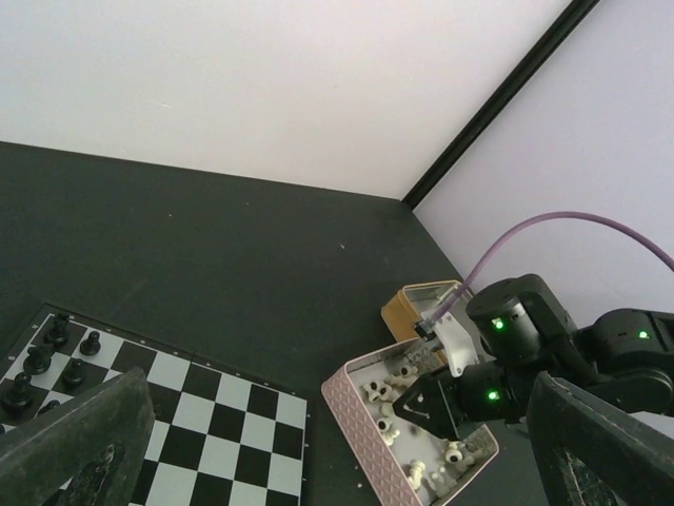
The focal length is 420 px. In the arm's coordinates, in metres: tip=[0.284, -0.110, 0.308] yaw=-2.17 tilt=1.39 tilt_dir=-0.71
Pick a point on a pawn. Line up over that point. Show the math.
Pawn: pixel (74, 374)
Spot straight below the gripper: below the image
Gap right in the image ≈ -0.085 m
Gap up in the image ≈ 0.142 m
Image right, in the arm's axes = (cos(yaw), sin(yaw)) = (cos(-2.17), sin(-2.17)) = (-0.564, -0.826)
Image up, in the arm's axes = (-sin(yaw), cos(yaw)) = (0.826, -0.564)
Move = gap right × image right + gap up × image up = -0.085 × (-0.564, -0.826) + 0.142 × (0.826, -0.564) = (0.165, -0.010) m
Target = tip + move = (0.284, -0.110) + (0.165, -0.010) = (0.449, -0.120) m
Distance to move = √(0.165² + (-0.010)²) = 0.165 m
Lined up to begin with (within 0.02 m)? 0.165 ≥ 0.02, so no
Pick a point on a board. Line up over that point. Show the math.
Board: pixel (228, 440)
Spot straight below the gripper: below the image
Gap right in the image ≈ 0.052 m
Gap up in the image ≈ 0.133 m
Image right, in the arm's axes = (cos(yaw), sin(yaw)) = (cos(-2.17), sin(-2.17)) = (-0.564, -0.826)
Image up, in the arm's axes = (-sin(yaw), cos(yaw)) = (0.826, -0.564)
Move = gap right × image right + gap up × image up = 0.052 × (-0.564, -0.826) + 0.133 × (0.826, -0.564) = (0.081, -0.118) m
Target = tip + move = (0.284, -0.110) + (0.081, -0.118) = (0.365, -0.228) m
Distance to move = √(0.081² + (-0.118)²) = 0.143 m
Lined up to begin with (within 0.02 m)? 0.143 ≥ 0.02, so no
